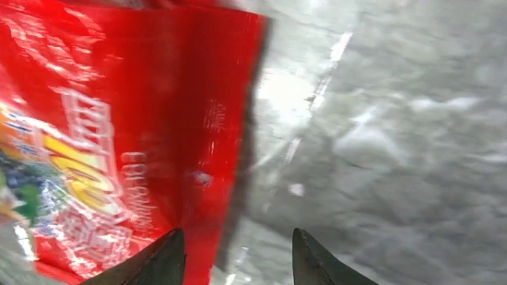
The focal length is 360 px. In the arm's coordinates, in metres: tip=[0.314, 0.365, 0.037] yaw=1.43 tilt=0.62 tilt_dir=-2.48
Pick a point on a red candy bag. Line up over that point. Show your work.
Red candy bag: at (102, 134)
Spot straight below the gripper: (258, 216)
Offset right in the picture ≈ -0.027 m
Offset up in the picture ≈ 0.050 m
Picture right, in the arm's axes = (cos(yaw), sin(yaw)) = (cos(1.43), sin(1.43)) = (0.140, 0.990)
Picture up, in the arm's axes = (-sin(yaw), cos(yaw)) = (-0.990, 0.140)
Move = offset right × picture right + offset up × picture up = -0.027 × (0.140, 0.990) + 0.050 × (-0.990, 0.140) = (-0.053, -0.020) m
Target = tip + move = (0.314, 0.365) + (-0.053, -0.020) = (0.261, 0.345) m
Length of the move = √((-0.053)² + (-0.020)²) = 0.057 m
Lined up before the move (within 0.02 m)? 0.057 ≥ 0.02, so no
